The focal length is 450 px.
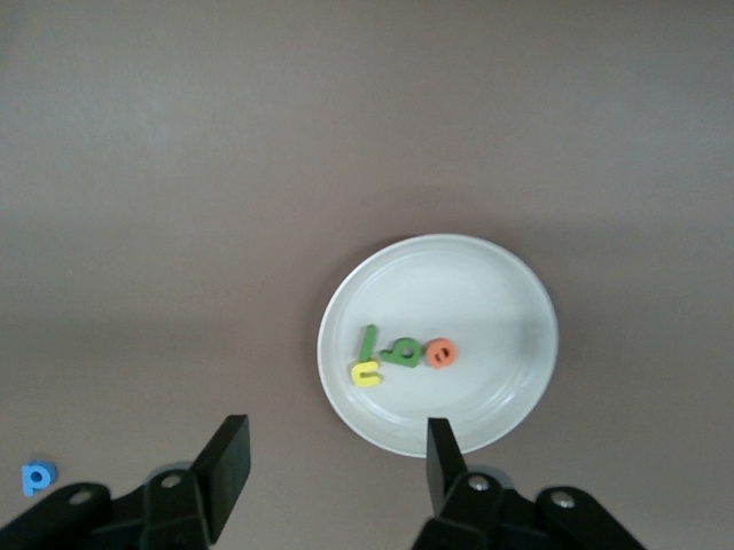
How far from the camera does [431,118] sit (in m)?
0.35

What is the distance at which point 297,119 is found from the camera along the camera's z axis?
13.70 inches

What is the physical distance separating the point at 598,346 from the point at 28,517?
411 mm

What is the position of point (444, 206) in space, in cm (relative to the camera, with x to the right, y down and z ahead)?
(6.1, -5.8, 36.6)

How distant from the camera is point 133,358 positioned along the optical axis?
390mm

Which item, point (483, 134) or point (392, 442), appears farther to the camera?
point (392, 442)

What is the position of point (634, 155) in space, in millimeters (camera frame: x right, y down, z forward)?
(217, -100, 360)

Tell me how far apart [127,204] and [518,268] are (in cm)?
32.1

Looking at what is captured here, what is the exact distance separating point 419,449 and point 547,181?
0.841 ft

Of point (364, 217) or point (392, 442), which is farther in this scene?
point (392, 442)

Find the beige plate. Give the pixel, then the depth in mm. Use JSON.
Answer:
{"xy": [482, 298], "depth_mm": 379}

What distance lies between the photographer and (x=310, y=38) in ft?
1.10

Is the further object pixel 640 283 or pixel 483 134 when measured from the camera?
pixel 640 283

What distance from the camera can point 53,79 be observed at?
338 millimetres

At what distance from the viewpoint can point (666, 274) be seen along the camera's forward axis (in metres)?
0.38

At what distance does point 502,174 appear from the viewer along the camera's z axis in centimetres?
36.1

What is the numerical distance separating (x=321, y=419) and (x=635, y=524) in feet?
1.09

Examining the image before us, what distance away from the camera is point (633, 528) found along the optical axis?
44.2cm
